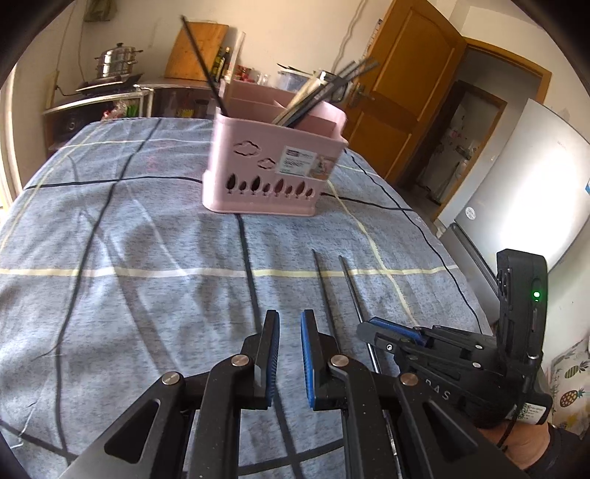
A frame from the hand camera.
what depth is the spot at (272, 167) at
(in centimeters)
about 23.1 centimeters
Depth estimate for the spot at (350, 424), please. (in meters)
about 0.051 meters
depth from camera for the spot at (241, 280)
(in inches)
about 7.7 inches
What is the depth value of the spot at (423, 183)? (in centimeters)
about 307.1 centimeters
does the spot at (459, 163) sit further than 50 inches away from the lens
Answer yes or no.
yes
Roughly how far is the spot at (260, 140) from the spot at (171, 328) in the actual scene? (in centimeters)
about 18.6 centimeters
